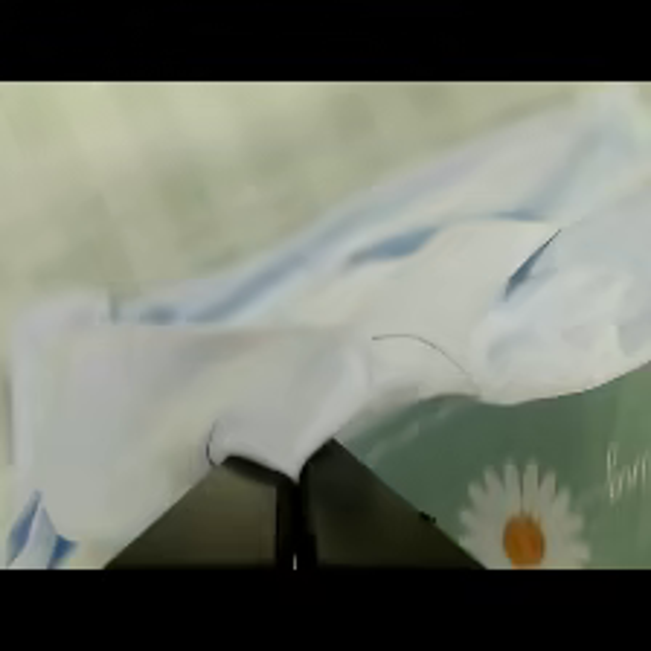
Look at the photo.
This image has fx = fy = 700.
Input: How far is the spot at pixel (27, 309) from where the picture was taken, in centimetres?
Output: 46.7 cm.
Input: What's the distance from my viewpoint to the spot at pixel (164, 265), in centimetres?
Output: 49.7 cm.
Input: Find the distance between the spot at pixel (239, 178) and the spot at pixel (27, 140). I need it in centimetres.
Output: 14.6 cm.
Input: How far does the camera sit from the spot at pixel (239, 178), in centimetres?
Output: 51.3 cm.
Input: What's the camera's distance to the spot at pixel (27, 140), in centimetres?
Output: 46.5 cm.
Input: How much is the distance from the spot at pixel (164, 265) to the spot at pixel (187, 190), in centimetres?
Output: 5.7 cm.
